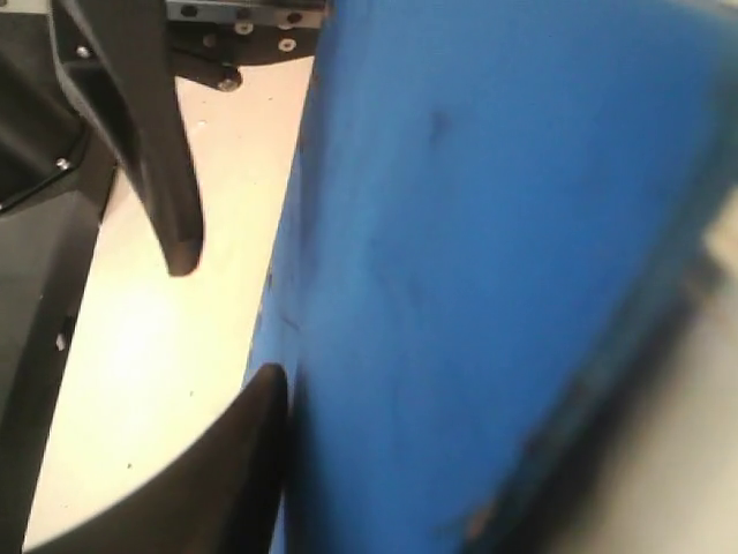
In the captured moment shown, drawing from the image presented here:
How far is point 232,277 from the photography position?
30.5cm

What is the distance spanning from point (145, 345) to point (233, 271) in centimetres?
6.3

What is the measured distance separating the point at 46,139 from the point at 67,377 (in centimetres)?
18.2

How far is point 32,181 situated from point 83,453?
220 millimetres

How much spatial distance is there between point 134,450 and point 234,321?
75mm

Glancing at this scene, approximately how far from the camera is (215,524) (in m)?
0.062

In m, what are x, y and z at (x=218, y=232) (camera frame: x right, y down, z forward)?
(-0.087, -0.011, 0.336)

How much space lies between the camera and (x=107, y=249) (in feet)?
1.279

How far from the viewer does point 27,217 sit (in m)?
0.413

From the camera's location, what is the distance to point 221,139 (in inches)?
15.59

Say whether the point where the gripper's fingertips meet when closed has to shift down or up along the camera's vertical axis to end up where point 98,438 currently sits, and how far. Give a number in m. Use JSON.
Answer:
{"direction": "down", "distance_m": 0.062}

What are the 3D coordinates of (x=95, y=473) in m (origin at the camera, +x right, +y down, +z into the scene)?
(-0.130, 0.106, 0.275)

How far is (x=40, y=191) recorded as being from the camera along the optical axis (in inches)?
16.32

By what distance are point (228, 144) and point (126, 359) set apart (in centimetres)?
15.5

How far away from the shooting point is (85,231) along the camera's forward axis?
1.320 feet

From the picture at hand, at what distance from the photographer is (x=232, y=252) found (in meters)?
0.318

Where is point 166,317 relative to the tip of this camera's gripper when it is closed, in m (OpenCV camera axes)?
(-0.110, 0.005, 0.195)

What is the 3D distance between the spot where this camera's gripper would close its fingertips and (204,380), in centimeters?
17.4

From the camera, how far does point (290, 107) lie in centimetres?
37.5

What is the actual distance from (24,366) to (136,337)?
0.290 feet

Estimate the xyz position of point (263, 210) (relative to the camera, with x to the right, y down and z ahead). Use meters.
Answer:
(-0.059, -0.023, 0.325)

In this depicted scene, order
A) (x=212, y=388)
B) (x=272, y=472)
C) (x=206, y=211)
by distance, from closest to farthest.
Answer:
1. (x=272, y=472)
2. (x=212, y=388)
3. (x=206, y=211)

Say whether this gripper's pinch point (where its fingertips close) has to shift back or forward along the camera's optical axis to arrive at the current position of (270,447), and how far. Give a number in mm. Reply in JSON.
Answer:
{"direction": "back", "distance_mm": 35}

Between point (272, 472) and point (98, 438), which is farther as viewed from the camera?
point (98, 438)

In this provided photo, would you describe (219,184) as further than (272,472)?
Yes

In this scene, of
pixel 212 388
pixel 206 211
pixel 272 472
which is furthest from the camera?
pixel 206 211
